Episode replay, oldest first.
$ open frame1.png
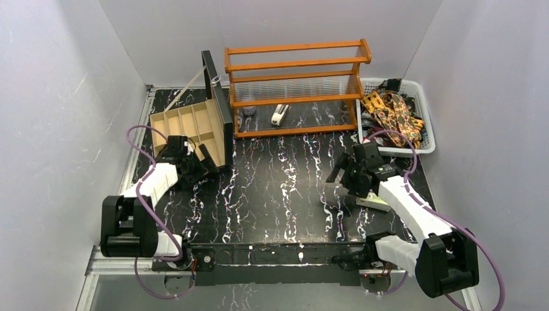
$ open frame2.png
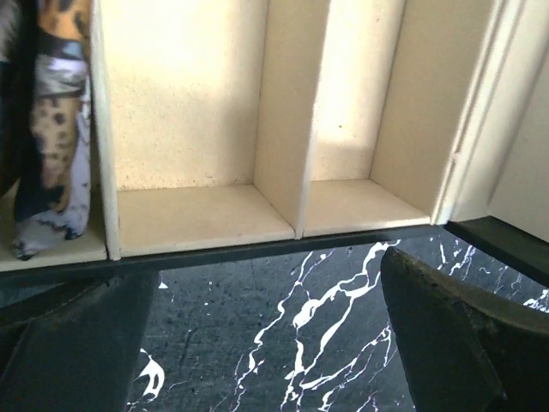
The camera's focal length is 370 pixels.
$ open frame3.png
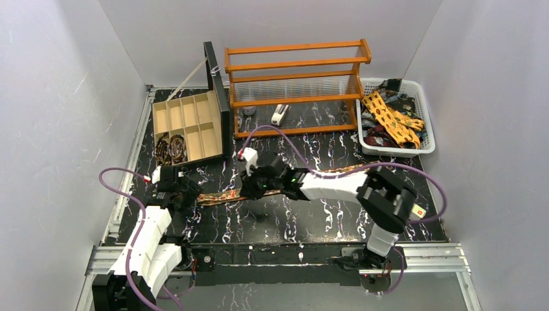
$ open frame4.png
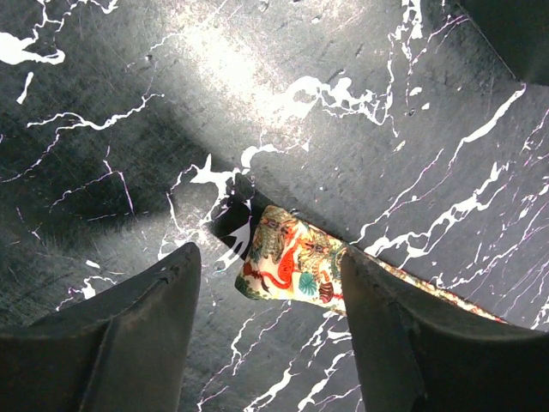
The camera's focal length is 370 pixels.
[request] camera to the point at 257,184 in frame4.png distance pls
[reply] 17.5 centimeters
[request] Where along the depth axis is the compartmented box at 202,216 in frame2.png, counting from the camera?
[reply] 12.9 centimeters
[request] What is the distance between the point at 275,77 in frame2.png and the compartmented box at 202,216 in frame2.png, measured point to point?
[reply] 5.5 centimeters
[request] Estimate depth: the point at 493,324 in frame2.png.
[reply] 7.4 centimeters
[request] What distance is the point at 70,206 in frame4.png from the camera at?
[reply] 14.6 centimeters
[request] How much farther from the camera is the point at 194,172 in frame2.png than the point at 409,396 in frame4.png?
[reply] 7.4 centimeters
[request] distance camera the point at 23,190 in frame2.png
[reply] 8.9 centimeters
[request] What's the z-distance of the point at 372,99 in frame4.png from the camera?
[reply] 18.0 centimeters
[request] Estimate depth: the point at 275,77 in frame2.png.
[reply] 13.2 centimeters
